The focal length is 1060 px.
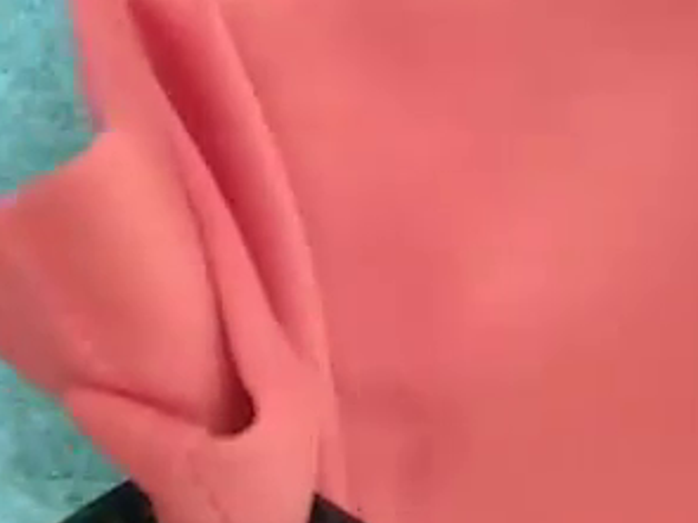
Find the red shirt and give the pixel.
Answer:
(590,228)

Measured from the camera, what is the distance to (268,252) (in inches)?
5.54

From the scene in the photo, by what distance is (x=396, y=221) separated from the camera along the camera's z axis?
0.145 m

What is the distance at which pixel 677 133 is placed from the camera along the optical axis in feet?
0.476

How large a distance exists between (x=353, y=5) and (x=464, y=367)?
2.07 inches

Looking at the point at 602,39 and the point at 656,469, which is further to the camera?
the point at 656,469

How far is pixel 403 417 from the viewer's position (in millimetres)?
153

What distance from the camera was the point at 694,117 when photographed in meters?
0.145

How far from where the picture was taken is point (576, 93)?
0.466 feet

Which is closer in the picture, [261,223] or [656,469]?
[261,223]

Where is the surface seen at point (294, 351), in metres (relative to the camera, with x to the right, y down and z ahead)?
(-0.007, 0.012, 0.142)

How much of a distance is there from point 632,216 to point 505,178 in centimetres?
1.9

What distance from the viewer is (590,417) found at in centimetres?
15.8

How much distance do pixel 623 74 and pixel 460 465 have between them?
6.0 cm

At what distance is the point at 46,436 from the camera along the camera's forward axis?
6.61 inches

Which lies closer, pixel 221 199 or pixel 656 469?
pixel 221 199

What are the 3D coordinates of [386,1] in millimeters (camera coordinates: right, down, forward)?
(5, -32, 135)

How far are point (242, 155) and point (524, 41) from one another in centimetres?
3.9
